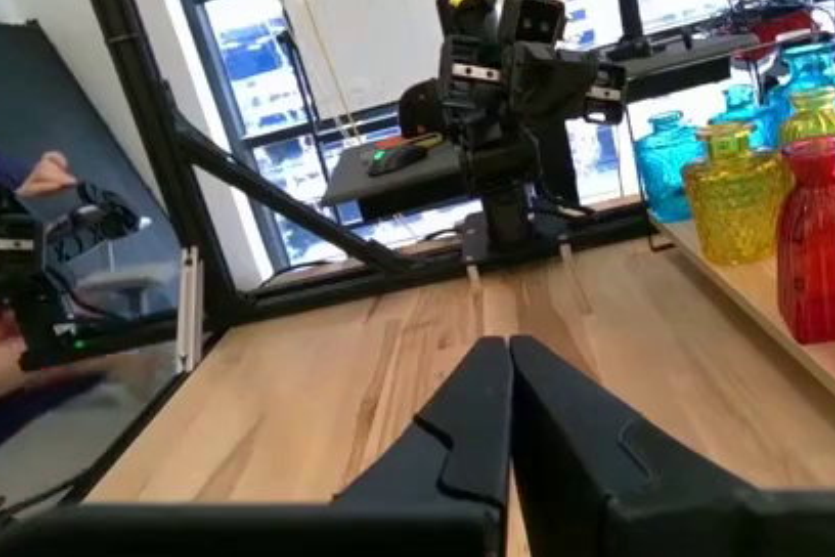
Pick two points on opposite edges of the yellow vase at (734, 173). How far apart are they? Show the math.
Physical span ≈ 10.4 cm
Endpoints: (734, 125), (734, 263)
Apparent span = 263 − 125 = 138 px
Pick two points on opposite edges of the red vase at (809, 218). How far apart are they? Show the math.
Physical span ≈ 11.5 cm
Endpoints: (806, 141), (814, 343)
Apparent span = √((814 − 806)² + (343 − 141)²) = 202 px
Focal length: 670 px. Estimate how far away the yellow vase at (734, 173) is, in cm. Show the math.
Depth = focal length × physical span / apparent span = 670 × 10.4 / 138 = 50.5 cm
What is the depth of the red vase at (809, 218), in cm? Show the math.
Depth = focal length × physical span / apparent span = 670 × 11.5 / 202 = 38.1 cm
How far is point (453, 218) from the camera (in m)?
1.108
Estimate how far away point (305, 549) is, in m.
0.035
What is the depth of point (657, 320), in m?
0.551
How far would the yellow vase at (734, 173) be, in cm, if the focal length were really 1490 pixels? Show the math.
Depth = focal length × physical span / apparent span = 1490 × 10.4 / 138 = 112.3 cm
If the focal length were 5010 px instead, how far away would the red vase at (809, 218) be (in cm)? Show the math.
Depth = focal length × physical span / apparent span = 5010 × 11.5 / 202 = 285.2 cm
